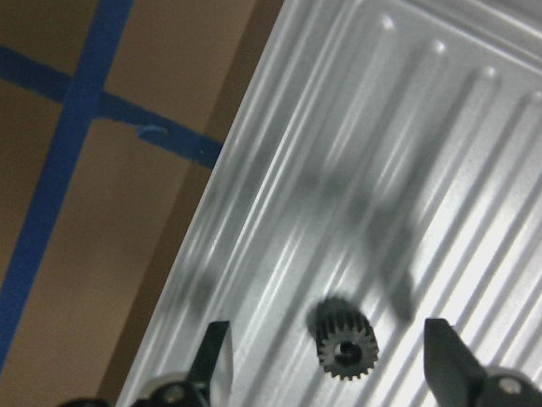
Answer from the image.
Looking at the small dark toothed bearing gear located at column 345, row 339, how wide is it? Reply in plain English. 0.021m wide.
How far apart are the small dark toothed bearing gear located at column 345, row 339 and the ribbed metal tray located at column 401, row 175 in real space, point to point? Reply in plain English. Estimated: 0.059m.
